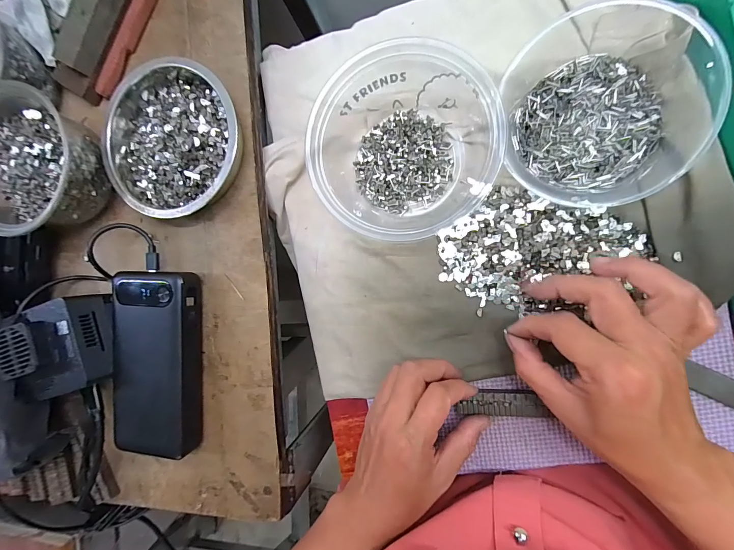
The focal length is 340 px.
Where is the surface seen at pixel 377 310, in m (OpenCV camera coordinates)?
(0.009, 0.031, 0.285)

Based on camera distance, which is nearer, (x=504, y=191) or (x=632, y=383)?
(x=632, y=383)

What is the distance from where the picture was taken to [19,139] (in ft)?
0.865

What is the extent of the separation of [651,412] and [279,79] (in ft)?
1.215

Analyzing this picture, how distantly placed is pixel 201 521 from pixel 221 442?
112.7cm

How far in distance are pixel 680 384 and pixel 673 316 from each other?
37mm

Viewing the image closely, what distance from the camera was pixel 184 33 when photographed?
29.1 cm

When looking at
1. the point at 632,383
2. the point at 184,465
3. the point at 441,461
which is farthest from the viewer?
the point at 184,465

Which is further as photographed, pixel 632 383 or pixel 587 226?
pixel 587 226

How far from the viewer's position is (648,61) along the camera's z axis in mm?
225

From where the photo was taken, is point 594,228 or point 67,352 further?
point 67,352

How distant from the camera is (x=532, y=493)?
0.771 feet

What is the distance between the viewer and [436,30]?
0.285 metres

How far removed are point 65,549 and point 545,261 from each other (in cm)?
60.2

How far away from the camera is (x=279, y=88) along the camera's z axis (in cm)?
31.1

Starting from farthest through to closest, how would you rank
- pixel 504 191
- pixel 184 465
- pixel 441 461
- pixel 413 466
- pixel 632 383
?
1. pixel 184 465
2. pixel 504 191
3. pixel 441 461
4. pixel 413 466
5. pixel 632 383

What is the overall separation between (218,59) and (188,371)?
26.7cm

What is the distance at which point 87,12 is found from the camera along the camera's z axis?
0.899 feet

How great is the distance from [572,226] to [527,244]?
0.112ft

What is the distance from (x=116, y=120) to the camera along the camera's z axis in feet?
0.932

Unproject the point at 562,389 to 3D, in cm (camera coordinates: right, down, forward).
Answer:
(12.4, 7.2, 21.2)

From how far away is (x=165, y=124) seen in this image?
0.856 ft

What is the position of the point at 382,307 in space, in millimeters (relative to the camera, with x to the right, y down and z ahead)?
(13, 27, 284)
